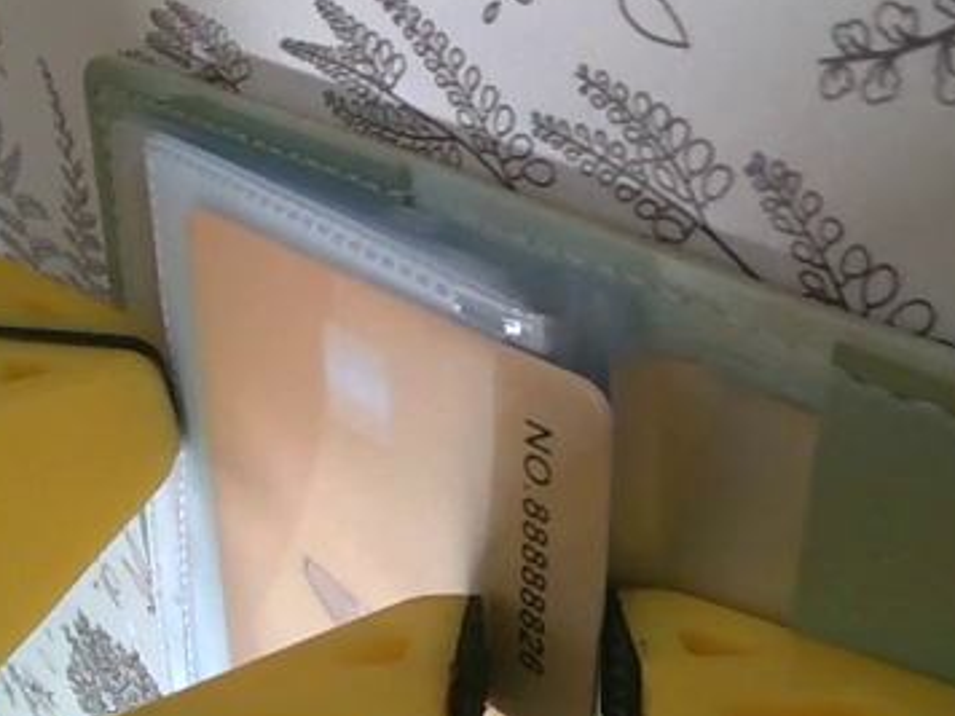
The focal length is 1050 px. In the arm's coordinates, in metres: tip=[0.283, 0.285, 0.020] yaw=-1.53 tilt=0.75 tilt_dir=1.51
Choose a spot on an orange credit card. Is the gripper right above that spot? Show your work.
Orange credit card: at (366, 433)
Where the gripper would land: (544, 639)
Error right in the picture ≈ -0.025 m
Error up in the picture ≈ 0.012 m
Picture right, in the arm's axes = (cos(yaw), sin(yaw)) = (cos(-1.53), sin(-1.53)) = (0.041, -0.999)
Picture up, in the arm's axes = (-sin(yaw), cos(yaw)) = (0.999, 0.041)
Move = error right * picture right + error up * picture up = -0.025 * (0.041, -0.999) + 0.012 * (0.999, 0.041) = (0.011, 0.025) m
Goal = tip + move = (0.283, 0.285) + (0.011, 0.025) = (0.294, 0.310) m
Length of the move = sqrt(0.011^2 + 0.025^2) = 0.027 m
Lined up (within 0.02 m)? 0.027 >= 0.02, so no
